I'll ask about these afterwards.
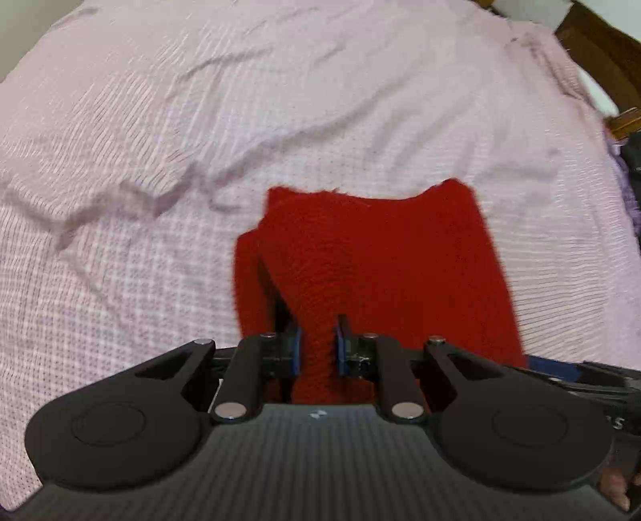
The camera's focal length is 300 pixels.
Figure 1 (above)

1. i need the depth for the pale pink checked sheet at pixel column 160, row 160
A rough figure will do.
26 cm from the camera.
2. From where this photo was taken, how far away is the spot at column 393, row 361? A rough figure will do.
I'd say 9 cm.
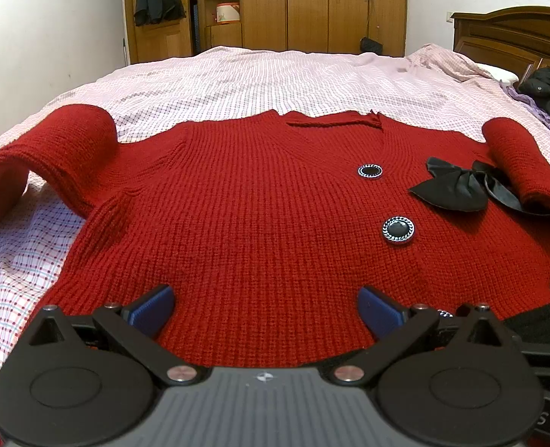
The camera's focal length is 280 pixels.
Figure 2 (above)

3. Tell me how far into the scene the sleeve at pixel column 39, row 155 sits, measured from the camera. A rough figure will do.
Approximately 13 cm.
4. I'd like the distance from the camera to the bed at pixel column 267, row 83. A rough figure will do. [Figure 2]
The camera is 51 cm from the bed at pixel column 267, row 83.
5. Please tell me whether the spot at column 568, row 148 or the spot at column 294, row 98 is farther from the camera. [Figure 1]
I think the spot at column 568, row 148.
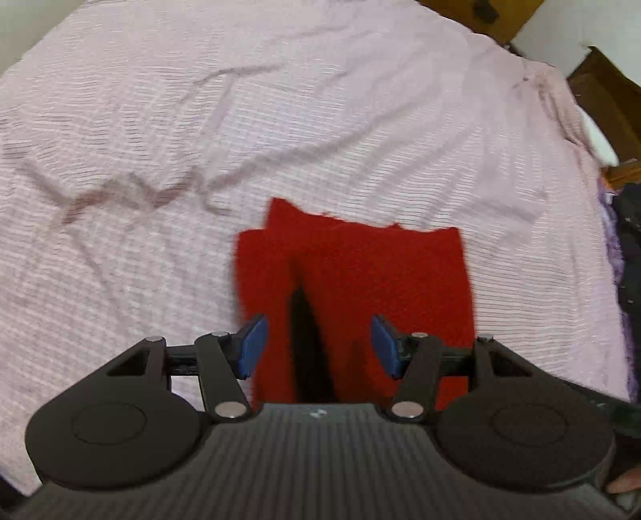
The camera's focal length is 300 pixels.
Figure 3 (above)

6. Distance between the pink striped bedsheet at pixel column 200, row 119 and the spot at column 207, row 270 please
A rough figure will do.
Estimated: 20 cm.
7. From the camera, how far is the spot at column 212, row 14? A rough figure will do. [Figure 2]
About 239 cm from the camera.
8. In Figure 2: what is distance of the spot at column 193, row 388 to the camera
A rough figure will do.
That's 5 cm.
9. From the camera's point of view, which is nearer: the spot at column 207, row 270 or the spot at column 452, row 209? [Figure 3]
It looks like the spot at column 207, row 270 is nearer.
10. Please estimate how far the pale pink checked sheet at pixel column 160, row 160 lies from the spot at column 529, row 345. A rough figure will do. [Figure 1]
I get 46 cm.
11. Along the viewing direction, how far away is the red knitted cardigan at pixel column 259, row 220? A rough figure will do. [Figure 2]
The depth is 19 cm.
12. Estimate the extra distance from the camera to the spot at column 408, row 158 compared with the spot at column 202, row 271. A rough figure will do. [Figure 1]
Something like 12 cm.
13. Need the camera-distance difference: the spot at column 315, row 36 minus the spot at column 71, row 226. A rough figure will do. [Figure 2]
by 208 cm
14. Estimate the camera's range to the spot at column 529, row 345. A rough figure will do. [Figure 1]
28 cm from the camera.
